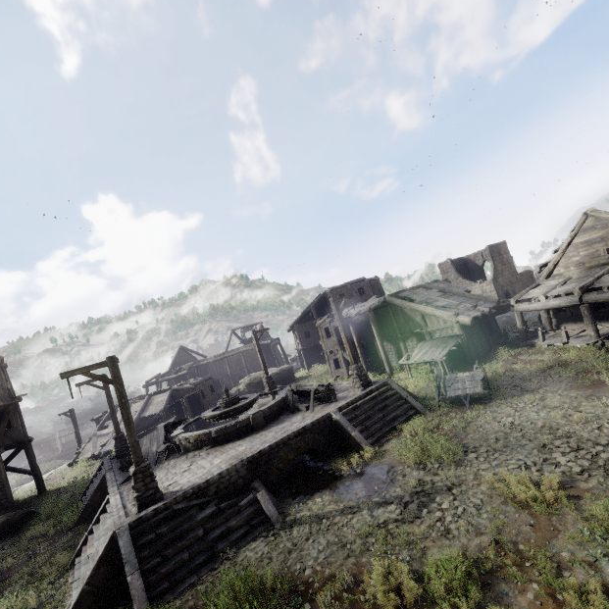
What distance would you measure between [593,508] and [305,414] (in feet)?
32.7

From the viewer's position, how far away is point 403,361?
2068 cm

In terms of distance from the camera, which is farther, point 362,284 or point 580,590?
point 362,284

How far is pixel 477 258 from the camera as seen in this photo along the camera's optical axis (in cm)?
4275

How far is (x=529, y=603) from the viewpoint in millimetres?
5140

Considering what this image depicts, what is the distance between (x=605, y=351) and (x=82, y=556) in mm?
22039

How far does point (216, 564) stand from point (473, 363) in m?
17.3

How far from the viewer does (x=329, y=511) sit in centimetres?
917

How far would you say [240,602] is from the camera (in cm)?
641

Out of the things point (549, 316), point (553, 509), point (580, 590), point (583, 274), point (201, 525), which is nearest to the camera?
point (580, 590)

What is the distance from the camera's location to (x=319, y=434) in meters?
12.7

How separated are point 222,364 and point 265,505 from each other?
3578 centimetres

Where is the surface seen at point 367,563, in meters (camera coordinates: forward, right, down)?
(6.87, 1.36, 5.65)

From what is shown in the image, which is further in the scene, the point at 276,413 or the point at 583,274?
the point at 583,274

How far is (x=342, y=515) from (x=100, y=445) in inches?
1066

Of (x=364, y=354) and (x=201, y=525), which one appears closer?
(x=201, y=525)

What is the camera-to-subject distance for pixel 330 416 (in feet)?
43.3

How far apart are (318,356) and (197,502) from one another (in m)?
35.7

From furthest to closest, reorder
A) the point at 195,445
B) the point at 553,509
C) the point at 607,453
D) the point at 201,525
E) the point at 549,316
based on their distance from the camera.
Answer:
the point at 549,316 → the point at 195,445 → the point at 201,525 → the point at 607,453 → the point at 553,509

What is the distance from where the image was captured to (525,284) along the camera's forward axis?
137 ft

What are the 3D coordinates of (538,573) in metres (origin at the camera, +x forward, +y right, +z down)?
(5.46, 4.04, 4.65)

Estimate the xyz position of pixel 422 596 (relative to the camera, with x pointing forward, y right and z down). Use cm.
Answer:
(580, 216, 538)

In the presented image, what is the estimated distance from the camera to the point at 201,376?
1744 inches
